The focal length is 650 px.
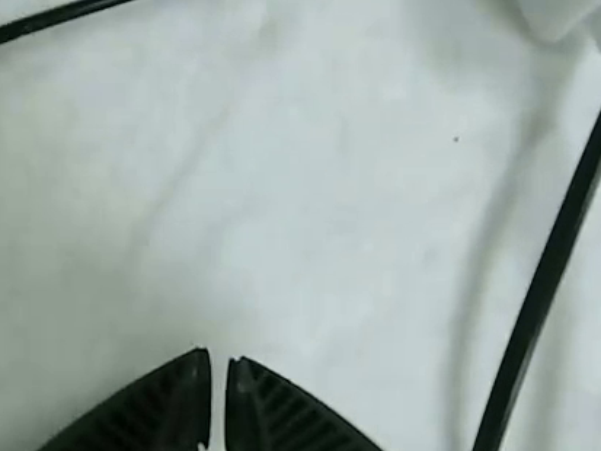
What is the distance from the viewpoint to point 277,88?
14.7cm

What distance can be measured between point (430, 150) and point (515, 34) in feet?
0.11

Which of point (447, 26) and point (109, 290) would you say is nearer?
point (109, 290)

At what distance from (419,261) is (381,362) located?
0.078 feet

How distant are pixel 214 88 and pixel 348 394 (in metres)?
0.07

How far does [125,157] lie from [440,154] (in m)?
0.07

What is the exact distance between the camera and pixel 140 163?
14.0 cm

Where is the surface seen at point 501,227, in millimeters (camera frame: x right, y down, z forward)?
(44, 1, 149)

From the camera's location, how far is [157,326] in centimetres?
13.5

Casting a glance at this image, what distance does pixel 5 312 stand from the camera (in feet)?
0.43

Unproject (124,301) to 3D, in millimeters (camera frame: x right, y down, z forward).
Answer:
(-37, 16, 135)

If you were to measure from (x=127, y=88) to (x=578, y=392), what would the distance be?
0.12 m

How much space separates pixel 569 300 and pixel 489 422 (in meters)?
0.03

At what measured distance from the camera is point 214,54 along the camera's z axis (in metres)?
0.14

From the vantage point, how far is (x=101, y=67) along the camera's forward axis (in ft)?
0.46

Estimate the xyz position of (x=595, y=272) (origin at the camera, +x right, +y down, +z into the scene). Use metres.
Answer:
(0.063, 0.010, 0.147)

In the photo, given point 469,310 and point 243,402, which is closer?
point 243,402

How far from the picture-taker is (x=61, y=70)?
0.14 meters

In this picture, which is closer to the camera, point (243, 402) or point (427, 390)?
point (243, 402)

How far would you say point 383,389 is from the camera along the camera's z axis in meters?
0.14

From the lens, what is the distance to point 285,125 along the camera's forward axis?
146 millimetres
